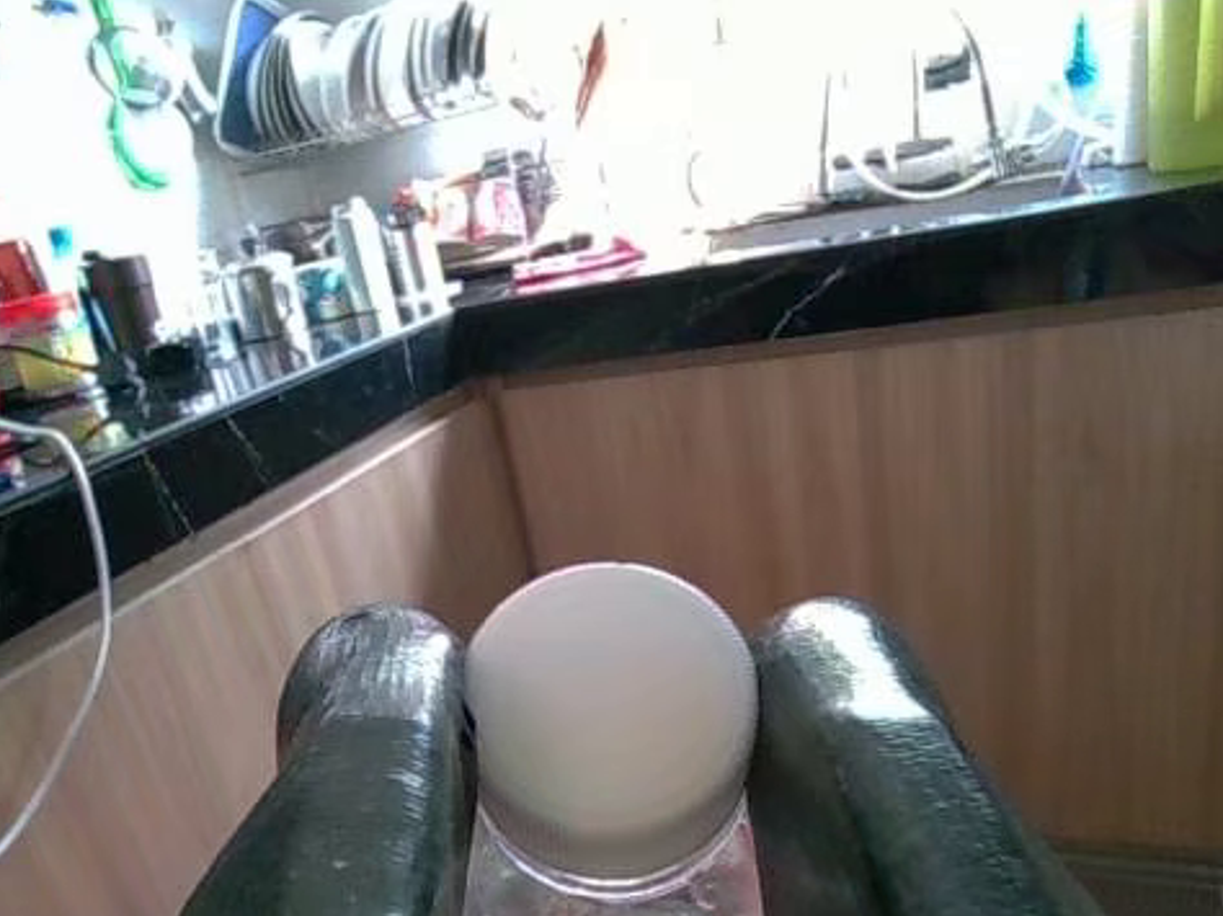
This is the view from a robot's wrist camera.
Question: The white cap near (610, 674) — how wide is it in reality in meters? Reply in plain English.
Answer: That'd be about 0.025 m.

